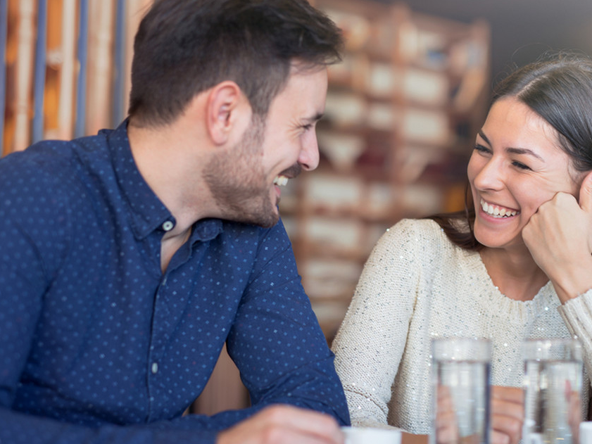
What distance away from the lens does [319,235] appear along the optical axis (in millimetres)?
4432

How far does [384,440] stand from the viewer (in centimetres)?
81

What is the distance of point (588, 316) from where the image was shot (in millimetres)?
1271

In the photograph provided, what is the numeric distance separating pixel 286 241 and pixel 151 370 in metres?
0.37

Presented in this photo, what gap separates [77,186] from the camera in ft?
3.37

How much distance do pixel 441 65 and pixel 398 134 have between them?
2.07 feet

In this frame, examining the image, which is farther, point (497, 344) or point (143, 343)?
point (497, 344)

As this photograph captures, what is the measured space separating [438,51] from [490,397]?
431 cm

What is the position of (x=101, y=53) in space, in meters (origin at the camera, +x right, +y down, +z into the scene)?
(-0.70, -0.61, 2.58)

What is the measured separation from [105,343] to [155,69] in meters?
0.43

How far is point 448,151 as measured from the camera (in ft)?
15.9

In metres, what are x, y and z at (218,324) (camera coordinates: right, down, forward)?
(-0.13, 0.17, 1.18)

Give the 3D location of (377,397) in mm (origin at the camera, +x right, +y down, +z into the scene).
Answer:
(159, 341, 1379)

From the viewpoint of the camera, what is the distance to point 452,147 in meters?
4.86

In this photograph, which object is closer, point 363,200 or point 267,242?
point 267,242

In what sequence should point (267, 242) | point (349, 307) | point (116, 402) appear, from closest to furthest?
point (116, 402), point (267, 242), point (349, 307)

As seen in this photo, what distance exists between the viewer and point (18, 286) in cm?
89

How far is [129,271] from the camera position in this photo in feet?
3.47

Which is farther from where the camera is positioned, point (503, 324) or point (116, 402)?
point (503, 324)

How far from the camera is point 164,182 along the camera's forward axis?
1.12 m

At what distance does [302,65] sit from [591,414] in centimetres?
93

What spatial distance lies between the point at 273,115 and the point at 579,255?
663 mm

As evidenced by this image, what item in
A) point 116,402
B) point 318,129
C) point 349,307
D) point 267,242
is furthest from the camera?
point 318,129
